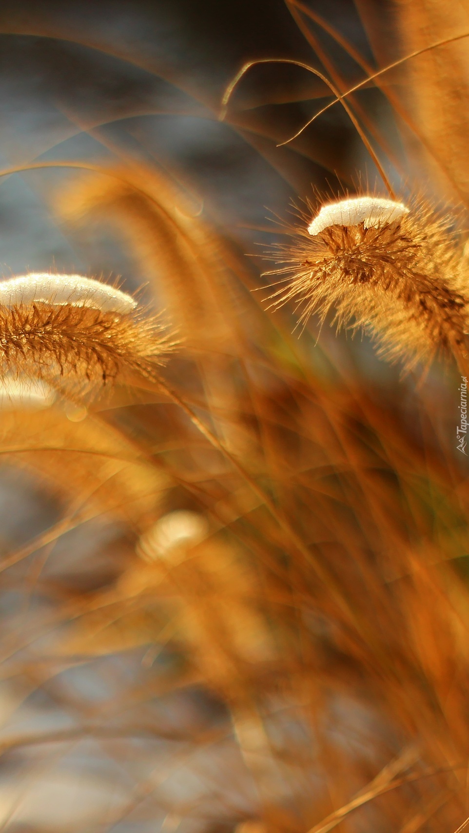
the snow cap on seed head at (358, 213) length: 2.1 cm
